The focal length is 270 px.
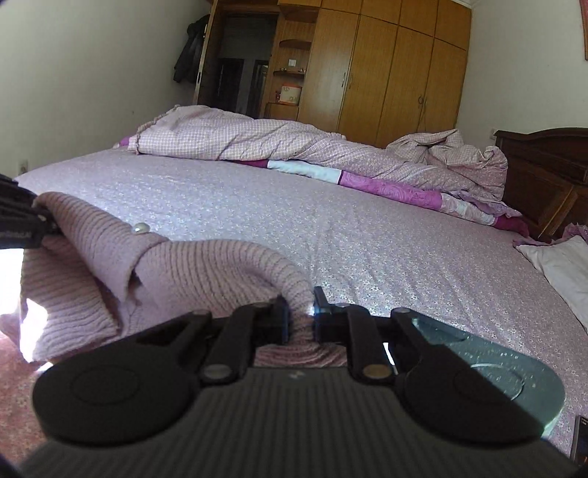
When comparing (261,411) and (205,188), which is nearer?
(261,411)

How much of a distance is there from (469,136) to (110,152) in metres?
2.71

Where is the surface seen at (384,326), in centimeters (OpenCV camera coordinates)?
(3.0, 3.5, 8.8)

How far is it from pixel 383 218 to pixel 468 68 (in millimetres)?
2609

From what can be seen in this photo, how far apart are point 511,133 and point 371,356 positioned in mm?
2052

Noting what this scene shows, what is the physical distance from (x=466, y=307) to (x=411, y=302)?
4.81 inches

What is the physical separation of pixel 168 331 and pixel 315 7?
9.921 ft

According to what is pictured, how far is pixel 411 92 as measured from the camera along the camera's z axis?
2.35m

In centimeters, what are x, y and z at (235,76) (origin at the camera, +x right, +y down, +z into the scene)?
(-82.5, -197.2, 315.6)

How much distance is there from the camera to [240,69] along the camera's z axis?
3.12 meters

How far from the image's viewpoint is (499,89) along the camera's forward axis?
1.59m

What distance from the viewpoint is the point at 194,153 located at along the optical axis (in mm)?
949

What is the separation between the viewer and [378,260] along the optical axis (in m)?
0.50

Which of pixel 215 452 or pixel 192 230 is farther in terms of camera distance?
pixel 192 230

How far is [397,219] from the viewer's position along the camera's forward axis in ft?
2.51

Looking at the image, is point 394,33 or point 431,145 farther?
point 394,33

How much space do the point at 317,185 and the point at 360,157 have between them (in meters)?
0.23

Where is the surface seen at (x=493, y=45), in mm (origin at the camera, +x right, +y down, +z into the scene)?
(1778, -1645, 1591)

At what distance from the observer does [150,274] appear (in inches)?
5.65

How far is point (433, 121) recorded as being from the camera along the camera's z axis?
242.7cm

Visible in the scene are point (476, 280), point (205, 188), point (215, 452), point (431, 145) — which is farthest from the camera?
point (431, 145)

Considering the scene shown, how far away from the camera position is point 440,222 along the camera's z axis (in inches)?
33.22

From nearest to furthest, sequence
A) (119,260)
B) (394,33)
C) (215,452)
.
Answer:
(215,452), (119,260), (394,33)
